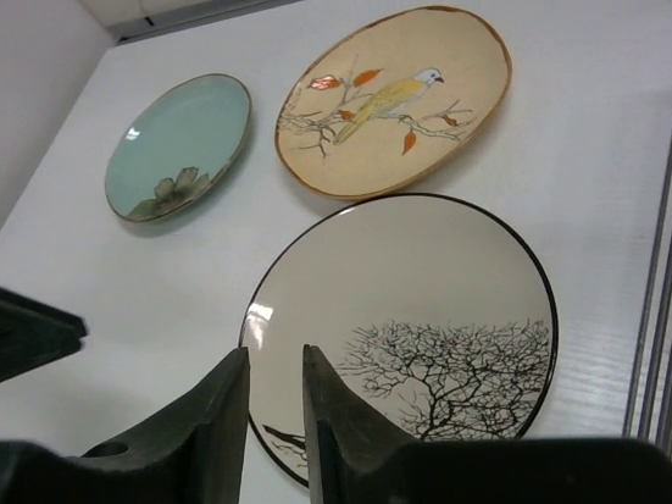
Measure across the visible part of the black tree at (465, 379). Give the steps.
Physical span ≈ 10.9 cm
Edge pixels: (362, 381), (545, 379)
Span in the image = √((545 - 362)² + (381 - 379)²) = 183 px
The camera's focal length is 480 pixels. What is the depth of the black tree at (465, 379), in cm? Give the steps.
Depth = focal length · physical span / span in the image = 480 · 10.9 / 183 = 28.6 cm
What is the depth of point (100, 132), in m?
0.662
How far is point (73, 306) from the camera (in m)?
0.516
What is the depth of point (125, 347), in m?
0.450
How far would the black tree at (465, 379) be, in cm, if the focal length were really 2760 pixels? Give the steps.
Depth = focal length · physical span / span in the image = 2760 · 10.9 / 183 = 164.4 cm
